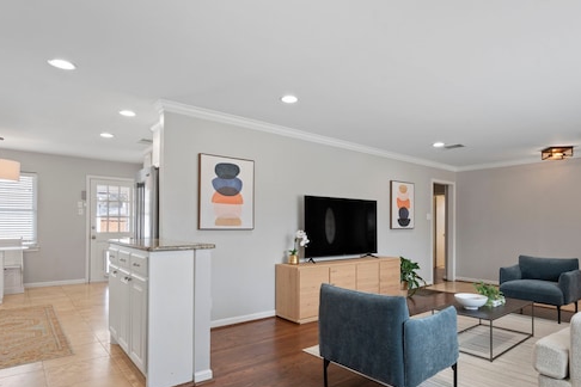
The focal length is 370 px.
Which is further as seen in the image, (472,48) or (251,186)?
(251,186)

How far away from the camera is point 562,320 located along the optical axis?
165 inches

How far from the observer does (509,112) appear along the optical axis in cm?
395

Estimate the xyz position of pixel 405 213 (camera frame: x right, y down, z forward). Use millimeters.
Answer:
(2070, 360, 6425)

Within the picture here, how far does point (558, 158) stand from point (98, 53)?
619 centimetres

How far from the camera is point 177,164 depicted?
3943 millimetres

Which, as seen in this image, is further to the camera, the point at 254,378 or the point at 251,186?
the point at 251,186

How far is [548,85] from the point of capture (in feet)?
10.3

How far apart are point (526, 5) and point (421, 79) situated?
3.65ft

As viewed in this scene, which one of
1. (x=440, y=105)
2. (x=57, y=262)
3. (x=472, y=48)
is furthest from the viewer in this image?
(x=57, y=262)

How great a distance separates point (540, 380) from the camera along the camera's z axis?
2.07 meters

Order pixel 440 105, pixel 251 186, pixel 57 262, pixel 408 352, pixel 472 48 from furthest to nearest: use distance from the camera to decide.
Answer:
pixel 57 262, pixel 251 186, pixel 440 105, pixel 472 48, pixel 408 352

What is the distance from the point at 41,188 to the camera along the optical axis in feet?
22.4

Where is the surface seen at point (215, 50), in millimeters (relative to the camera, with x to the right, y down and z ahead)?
(-525, -1009, 2714)

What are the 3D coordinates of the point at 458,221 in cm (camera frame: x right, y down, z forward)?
(356, 60, 752)

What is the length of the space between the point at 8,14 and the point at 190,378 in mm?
2618

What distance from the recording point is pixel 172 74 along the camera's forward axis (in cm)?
316

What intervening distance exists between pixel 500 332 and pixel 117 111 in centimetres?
484

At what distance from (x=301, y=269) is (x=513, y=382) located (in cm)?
236

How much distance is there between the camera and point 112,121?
467 centimetres

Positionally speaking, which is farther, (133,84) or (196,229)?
(196,229)

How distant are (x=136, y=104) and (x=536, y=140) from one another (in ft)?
17.2

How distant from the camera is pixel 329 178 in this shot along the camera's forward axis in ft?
17.4
